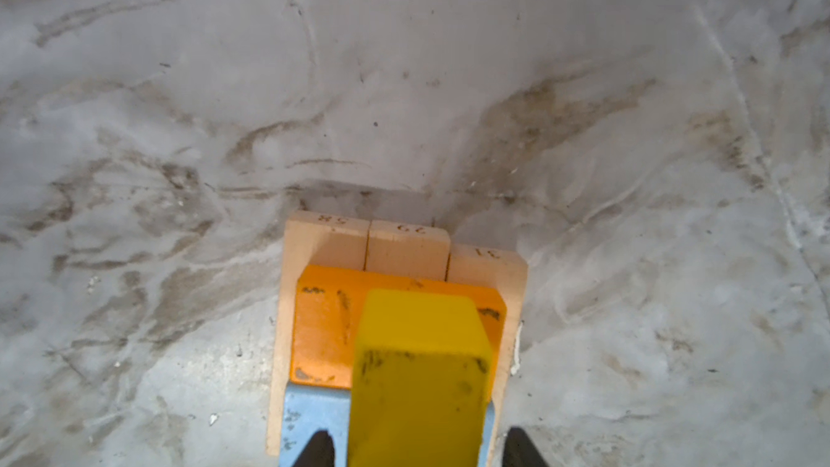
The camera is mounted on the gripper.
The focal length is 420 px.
- If the orange block located at (331,291) stays put, must the gripper move to the right to align with it? Write 1 for yes and 0 for no.
- 0
- Along the image's horizontal axis, which side of the jaws does the blue block located at (314,407) fall on?
- left
- Say whether the yellow block located at (422,345) is more than 5 cm off the line the gripper points along. Write 1 for yes and 0 for no.
- 0
- Would the fingertips stop short of the orange block located at (331,291) with the gripper advancing 1.8 cm? Write 1 for yes and 0 for no.
- 1
